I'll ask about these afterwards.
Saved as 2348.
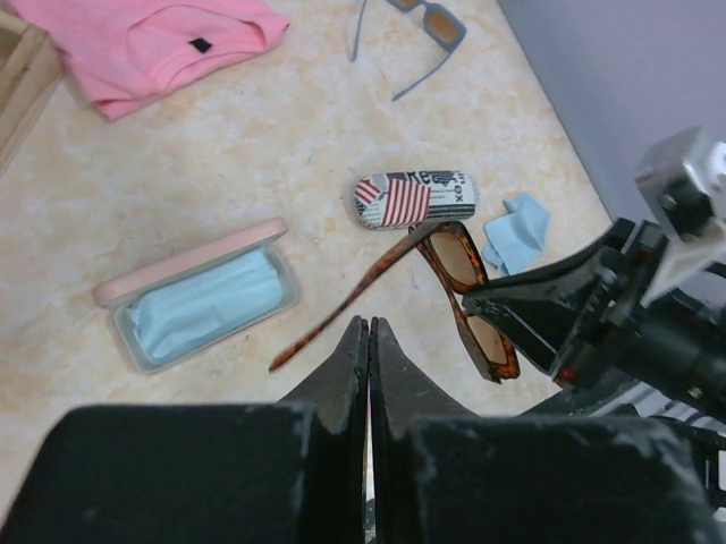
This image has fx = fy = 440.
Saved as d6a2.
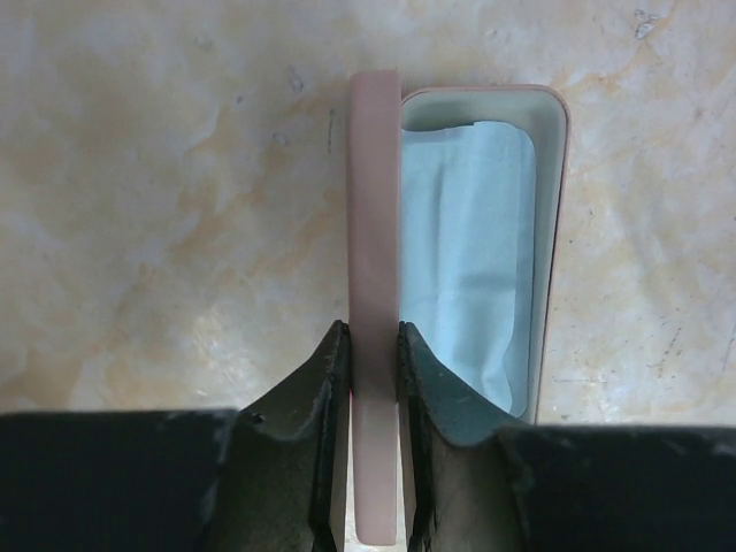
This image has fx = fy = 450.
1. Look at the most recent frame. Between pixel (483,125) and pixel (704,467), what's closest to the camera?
Between pixel (704,467) and pixel (483,125), the nearer to the camera turns out to be pixel (704,467).
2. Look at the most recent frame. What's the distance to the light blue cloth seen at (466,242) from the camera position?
The range from the camera to the light blue cloth seen at (466,242) is 0.196 m.
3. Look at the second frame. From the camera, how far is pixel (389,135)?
In camera coordinates, pixel (389,135) has a depth of 0.118 m.
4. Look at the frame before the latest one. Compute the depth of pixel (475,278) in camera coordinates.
Pixel (475,278) appears at a camera distance of 0.320 m.
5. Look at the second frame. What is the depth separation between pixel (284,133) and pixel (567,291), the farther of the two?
The depth of pixel (567,291) exceeds that of pixel (284,133) by 0.040 m.
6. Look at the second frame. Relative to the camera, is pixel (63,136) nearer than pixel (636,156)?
Yes
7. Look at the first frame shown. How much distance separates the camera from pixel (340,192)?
The camera is separated from pixel (340,192) by 0.513 m.
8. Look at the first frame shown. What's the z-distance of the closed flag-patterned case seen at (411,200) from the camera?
The range from the camera to the closed flag-patterned case seen at (411,200) is 0.500 m.
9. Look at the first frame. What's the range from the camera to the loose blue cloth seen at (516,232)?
Measured from the camera, the loose blue cloth seen at (516,232) is 0.578 m away.
